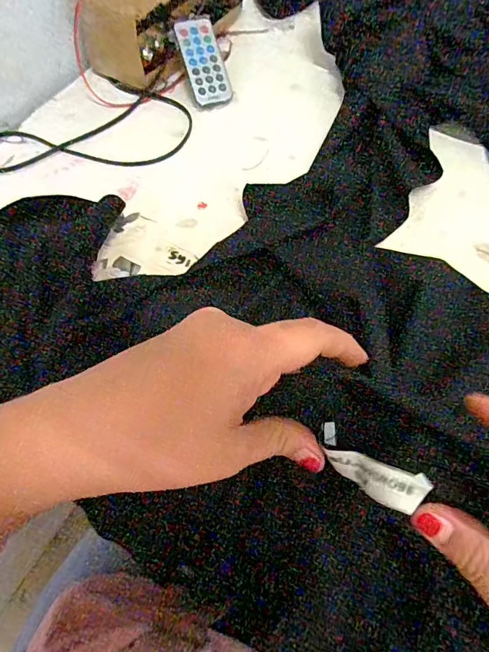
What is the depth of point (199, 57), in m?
0.451
